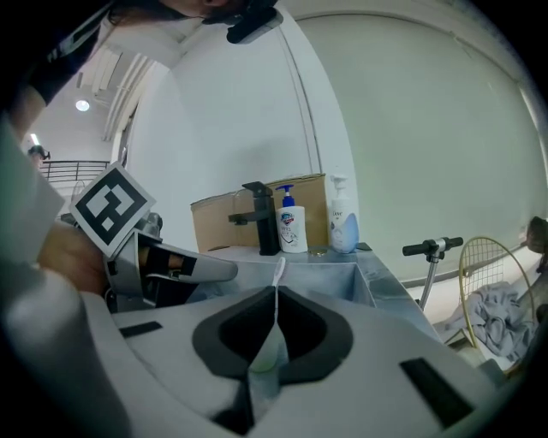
Camera distance of point (360,170), in cm? -> Point (360,170) has a depth from the camera of 34.5 centimeters.
Give the depth of point (362,212) relative to the camera. Report lengths in cm. -> The z-distance from the camera to point (362,212) is 35.2 centimeters.
What depth would a depth sensor at the camera report for point (391,225), in cm? -> In camera coordinates, point (391,225) has a depth of 33.5 centimeters.
Could you estimate how far point (370,127) is from the camera, in cm? -> The camera depth at point (370,127) is 31.3 centimeters.
